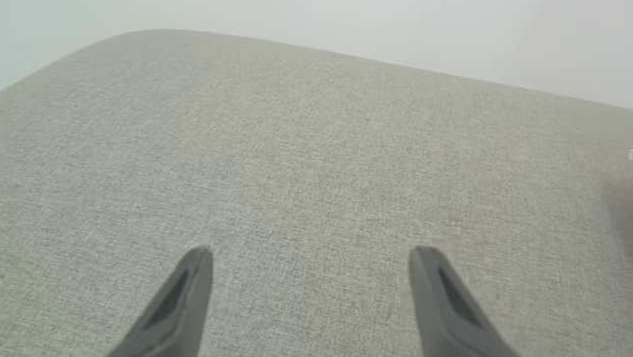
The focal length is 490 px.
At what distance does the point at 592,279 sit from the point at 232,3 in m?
0.558

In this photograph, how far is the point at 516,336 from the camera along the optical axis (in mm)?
200

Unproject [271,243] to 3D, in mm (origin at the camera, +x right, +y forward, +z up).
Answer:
(-21, 232, -32)

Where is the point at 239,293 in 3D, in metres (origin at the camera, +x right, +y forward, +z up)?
(-0.034, 0.208, -0.051)

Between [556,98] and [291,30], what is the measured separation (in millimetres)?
347

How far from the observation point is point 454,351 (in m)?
0.080

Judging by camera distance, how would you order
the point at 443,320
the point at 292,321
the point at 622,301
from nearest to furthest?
the point at 443,320
the point at 292,321
the point at 622,301

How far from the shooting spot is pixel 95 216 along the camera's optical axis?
0.241 m

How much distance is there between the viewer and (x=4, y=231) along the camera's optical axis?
230mm

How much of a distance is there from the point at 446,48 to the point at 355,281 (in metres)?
0.483

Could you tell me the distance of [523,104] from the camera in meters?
0.408

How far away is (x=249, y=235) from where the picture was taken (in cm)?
23.6

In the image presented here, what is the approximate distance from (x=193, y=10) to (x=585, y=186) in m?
0.541

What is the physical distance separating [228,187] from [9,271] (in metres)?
0.113

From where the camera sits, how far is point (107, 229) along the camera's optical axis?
234 mm

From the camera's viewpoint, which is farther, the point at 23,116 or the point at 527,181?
the point at 23,116

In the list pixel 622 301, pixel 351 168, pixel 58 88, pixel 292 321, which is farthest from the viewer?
pixel 58 88

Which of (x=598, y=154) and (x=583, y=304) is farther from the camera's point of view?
(x=598, y=154)

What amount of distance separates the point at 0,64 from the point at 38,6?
5.10 inches

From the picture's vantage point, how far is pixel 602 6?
0.577 metres

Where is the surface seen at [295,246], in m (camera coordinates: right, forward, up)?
(-0.010, 0.232, -0.033)

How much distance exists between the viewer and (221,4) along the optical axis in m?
0.655

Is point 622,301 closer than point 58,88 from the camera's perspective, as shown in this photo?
Yes
